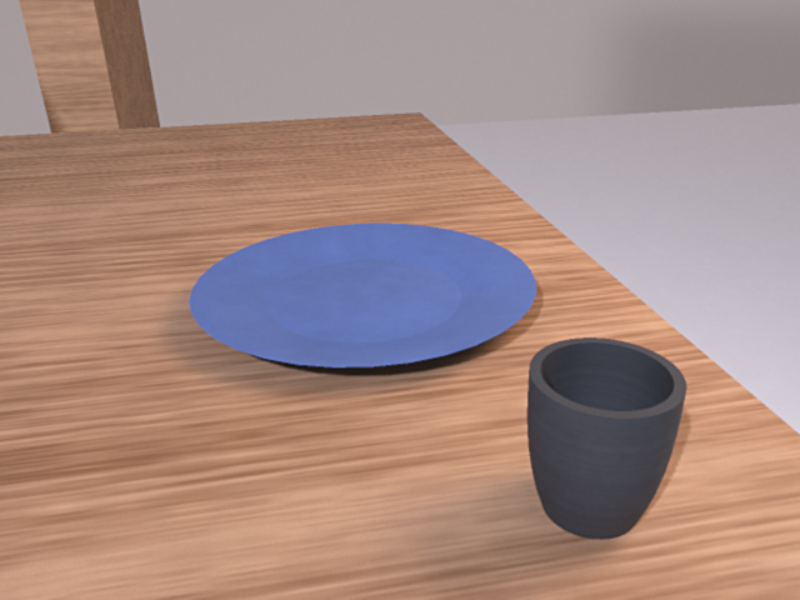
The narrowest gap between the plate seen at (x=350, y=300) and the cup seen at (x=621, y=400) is 9.0 cm.
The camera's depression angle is 26 degrees.
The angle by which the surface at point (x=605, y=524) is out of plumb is 15 degrees.
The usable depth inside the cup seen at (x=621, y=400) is 5.9 cm.
